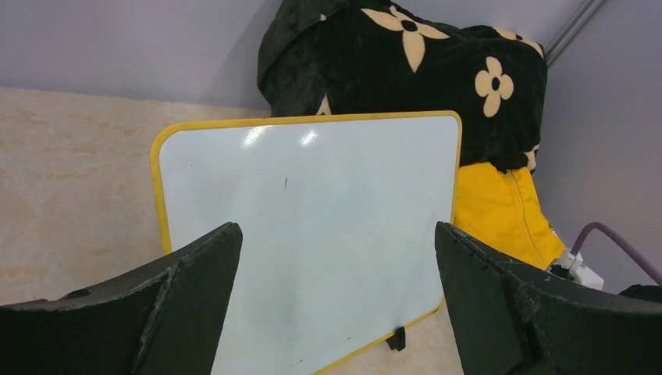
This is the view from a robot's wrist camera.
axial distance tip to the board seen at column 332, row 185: 12.9 centimeters
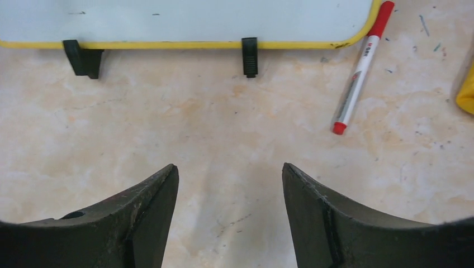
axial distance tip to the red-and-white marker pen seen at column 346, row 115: 6.2 centimeters
